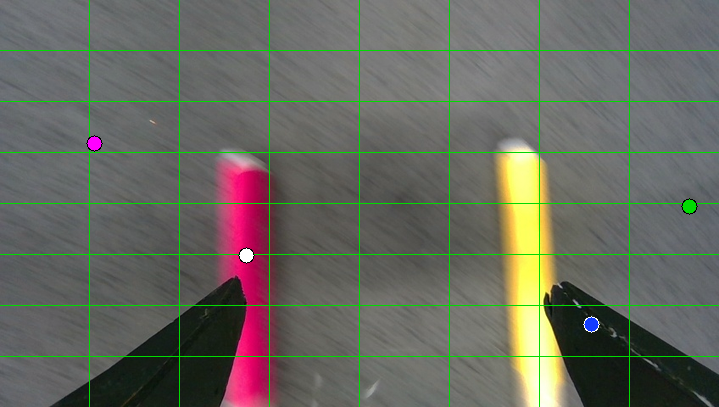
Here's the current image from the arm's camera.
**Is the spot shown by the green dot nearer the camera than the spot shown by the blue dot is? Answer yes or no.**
no

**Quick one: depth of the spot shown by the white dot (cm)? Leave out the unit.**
24.5

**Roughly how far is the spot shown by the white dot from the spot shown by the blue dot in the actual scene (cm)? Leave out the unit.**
17.5

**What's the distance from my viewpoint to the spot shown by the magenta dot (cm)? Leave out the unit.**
25.6

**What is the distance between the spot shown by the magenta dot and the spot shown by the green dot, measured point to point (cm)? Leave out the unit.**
25.9

